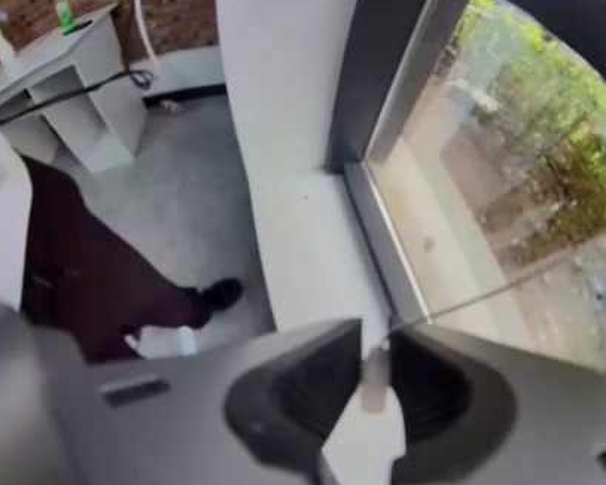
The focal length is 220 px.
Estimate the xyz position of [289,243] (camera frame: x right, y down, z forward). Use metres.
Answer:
(-0.039, 0.002, 0.659)

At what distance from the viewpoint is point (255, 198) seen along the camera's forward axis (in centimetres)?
71.3

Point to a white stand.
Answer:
(54, 88)

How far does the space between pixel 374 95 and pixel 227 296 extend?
2.966ft

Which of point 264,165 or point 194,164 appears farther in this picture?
point 194,164

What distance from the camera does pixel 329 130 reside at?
1.909 ft

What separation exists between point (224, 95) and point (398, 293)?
1.676m

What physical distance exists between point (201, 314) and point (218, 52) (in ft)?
4.884

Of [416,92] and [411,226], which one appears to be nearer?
[416,92]

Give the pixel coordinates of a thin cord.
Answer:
(596, 246)

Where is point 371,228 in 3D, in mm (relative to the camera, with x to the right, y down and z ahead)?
(191, -38, 610)

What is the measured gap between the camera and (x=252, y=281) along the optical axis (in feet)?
3.291

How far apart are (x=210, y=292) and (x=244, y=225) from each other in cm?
33.2

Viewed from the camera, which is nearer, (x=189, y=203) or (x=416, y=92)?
(x=416, y=92)

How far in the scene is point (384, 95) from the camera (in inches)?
17.55

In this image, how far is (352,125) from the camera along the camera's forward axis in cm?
54.3

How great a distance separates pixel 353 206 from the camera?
0.670 m

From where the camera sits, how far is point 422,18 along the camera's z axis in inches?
10.04

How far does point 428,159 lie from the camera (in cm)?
59.9
